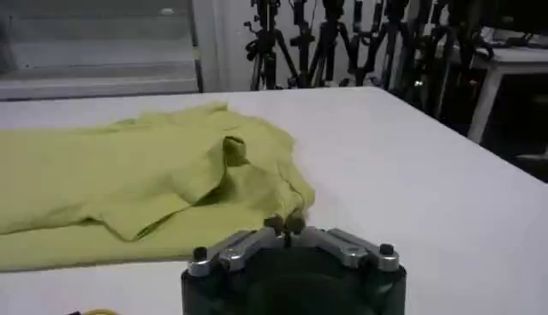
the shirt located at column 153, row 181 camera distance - 292 mm
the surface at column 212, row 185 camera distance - 271 mm
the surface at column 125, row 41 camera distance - 1289 mm
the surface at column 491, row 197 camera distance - 277 mm
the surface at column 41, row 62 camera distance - 1293 mm
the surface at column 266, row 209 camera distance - 258 mm
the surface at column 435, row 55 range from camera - 1251 mm
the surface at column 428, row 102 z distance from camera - 1258 mm
